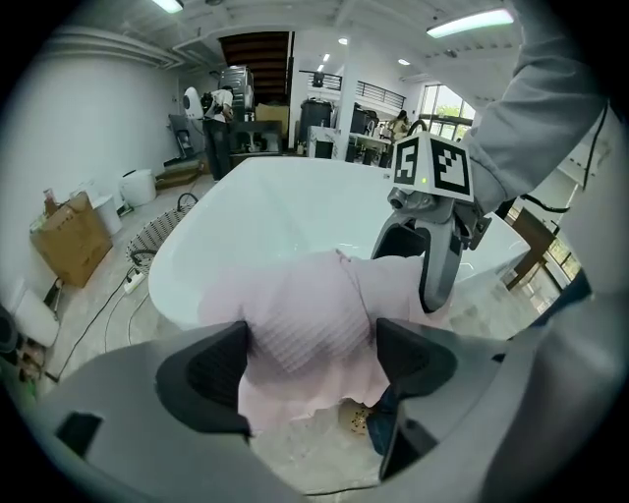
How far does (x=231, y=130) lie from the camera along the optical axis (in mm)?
1638

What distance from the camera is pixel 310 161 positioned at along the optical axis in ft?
2.018

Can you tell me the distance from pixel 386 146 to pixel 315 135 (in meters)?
1.516

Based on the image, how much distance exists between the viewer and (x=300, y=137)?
2461 millimetres

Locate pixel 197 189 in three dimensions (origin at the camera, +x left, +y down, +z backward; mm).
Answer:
(1739, -921, -1761)

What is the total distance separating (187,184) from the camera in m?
1.933

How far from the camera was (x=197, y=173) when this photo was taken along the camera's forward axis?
6.993 feet

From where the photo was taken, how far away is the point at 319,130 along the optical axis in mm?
1841

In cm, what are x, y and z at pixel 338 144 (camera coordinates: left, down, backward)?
(-36.9, -166.4, -201.3)

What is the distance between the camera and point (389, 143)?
2274 millimetres

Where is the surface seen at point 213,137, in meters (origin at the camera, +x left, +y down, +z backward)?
(1.391, -1.577, -1.504)

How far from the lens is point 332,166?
62.4cm

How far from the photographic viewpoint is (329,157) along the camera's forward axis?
2153mm
